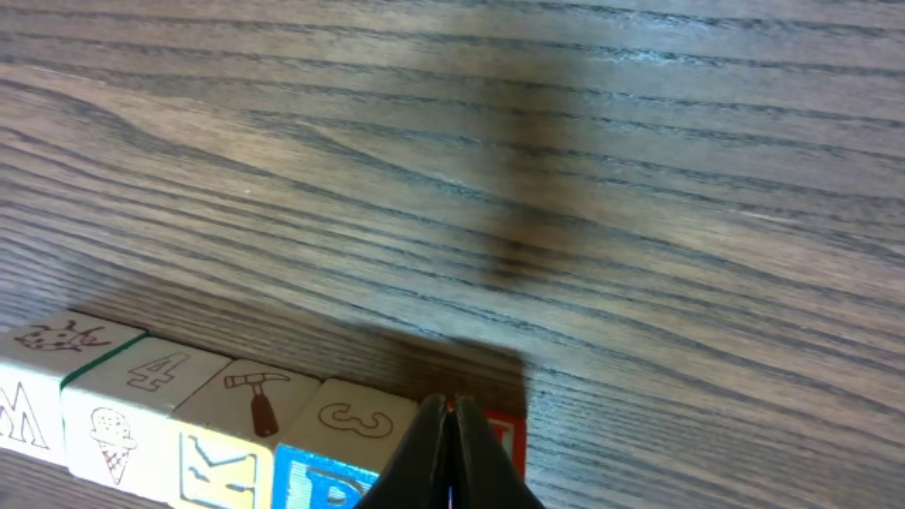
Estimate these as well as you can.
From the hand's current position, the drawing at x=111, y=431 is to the left.
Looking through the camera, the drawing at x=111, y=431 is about 11.7 cm away.
